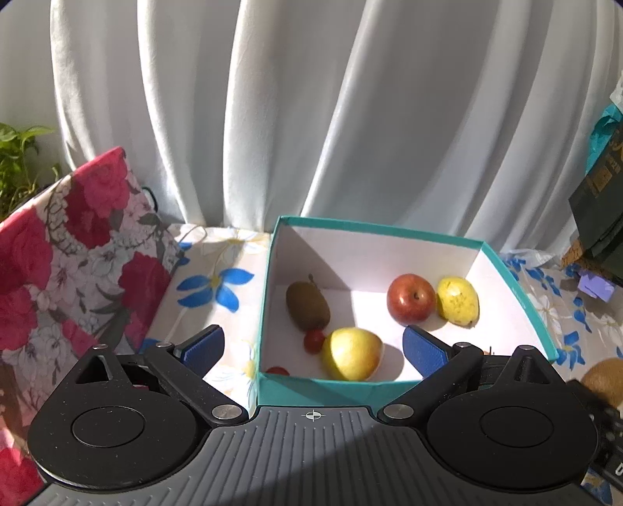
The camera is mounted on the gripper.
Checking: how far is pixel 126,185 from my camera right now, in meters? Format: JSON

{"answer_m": 0.306}

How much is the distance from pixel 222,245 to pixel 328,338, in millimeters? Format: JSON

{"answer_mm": 253}

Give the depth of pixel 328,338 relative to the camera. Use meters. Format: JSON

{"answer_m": 0.283}

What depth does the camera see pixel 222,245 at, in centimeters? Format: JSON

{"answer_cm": 45.2}

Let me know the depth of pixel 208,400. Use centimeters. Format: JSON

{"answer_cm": 6.5}

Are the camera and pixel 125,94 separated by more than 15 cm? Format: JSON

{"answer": true}

